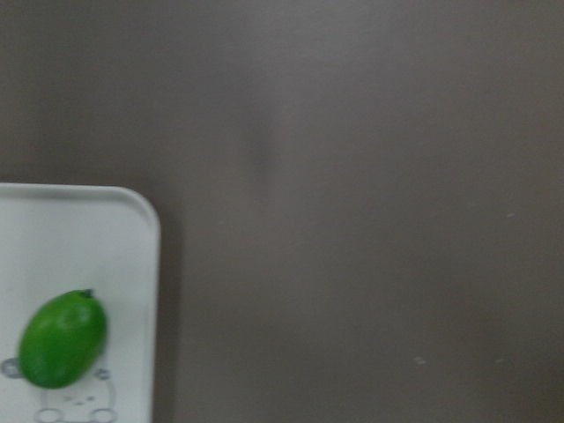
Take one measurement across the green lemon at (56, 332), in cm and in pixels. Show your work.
Physical size: about 5.6 cm
Edges: (36, 312), (90, 365)
Apparent size = sqrt((90 - 36)^2 + (365 - 312)^2) = 76 px
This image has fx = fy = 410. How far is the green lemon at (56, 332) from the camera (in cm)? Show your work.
Depth = focal length * physical size / apparent size = 410 * 5.6 / 76 = 30.2 cm
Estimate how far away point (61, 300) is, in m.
0.30
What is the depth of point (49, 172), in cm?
31.2
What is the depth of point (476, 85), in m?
0.34
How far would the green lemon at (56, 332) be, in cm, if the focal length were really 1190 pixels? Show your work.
Depth = focal length * physical size / apparent size = 1190 * 5.6 / 76 = 87.7 cm
